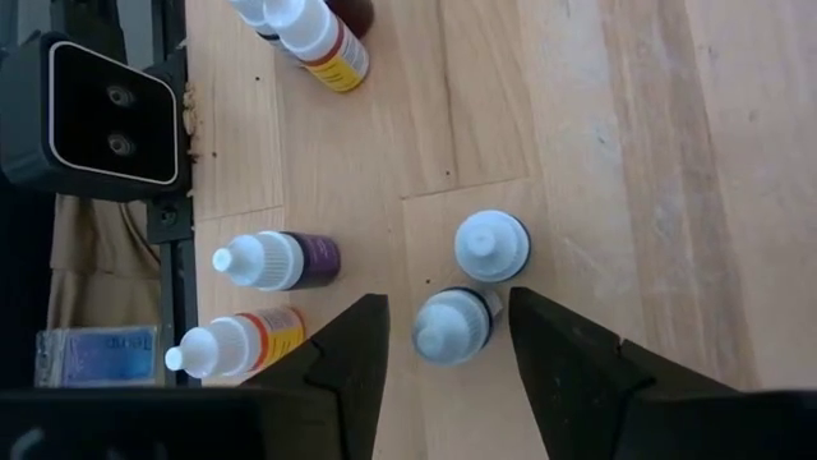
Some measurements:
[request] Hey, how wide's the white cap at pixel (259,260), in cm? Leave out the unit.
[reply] 1.5
